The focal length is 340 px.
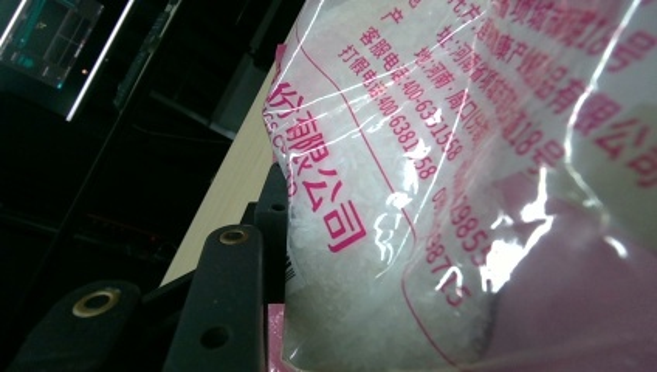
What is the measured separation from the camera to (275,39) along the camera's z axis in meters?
1.143

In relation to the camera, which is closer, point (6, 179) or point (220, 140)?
point (6, 179)

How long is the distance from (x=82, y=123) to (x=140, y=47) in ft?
1.246

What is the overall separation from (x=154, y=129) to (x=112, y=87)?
292 mm

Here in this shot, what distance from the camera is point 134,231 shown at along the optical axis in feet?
5.512

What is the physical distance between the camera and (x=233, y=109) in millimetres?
1604

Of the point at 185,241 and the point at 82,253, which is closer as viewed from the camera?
the point at 185,241

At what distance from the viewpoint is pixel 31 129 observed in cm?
127.2

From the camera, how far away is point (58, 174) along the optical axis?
4.432 ft

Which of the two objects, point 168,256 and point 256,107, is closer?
point 256,107

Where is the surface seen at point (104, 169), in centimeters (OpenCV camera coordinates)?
(-68.1, -5.1, 101.7)

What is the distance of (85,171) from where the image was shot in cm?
138.4

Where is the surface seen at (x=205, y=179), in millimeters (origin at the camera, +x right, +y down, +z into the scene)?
(-655, -39, 1789)

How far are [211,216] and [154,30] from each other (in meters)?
1.119

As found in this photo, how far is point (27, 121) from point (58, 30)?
1.184 ft

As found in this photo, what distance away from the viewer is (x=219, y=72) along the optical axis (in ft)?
5.271

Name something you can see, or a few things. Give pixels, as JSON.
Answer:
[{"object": "bag", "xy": [433, 192]}]

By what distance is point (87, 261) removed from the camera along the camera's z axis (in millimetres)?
1288
